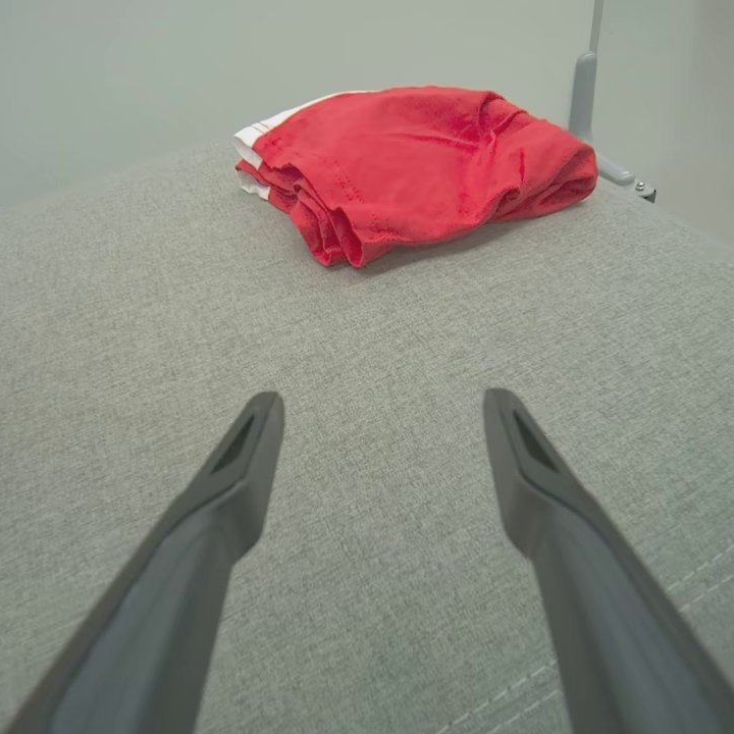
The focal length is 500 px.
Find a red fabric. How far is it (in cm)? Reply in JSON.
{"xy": [408, 164], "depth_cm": 25.9}
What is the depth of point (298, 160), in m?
0.254
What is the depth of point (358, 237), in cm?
23.0
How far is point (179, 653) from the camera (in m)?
0.060
